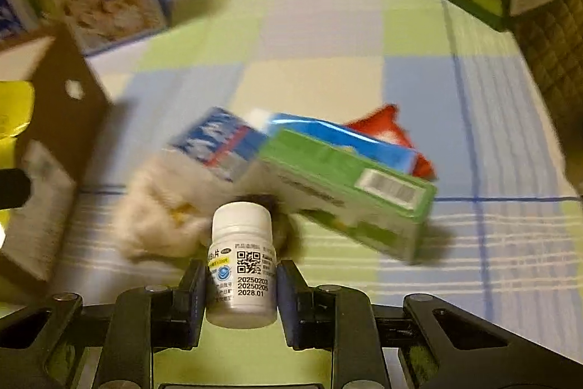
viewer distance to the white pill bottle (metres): 0.13
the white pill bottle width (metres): 0.02
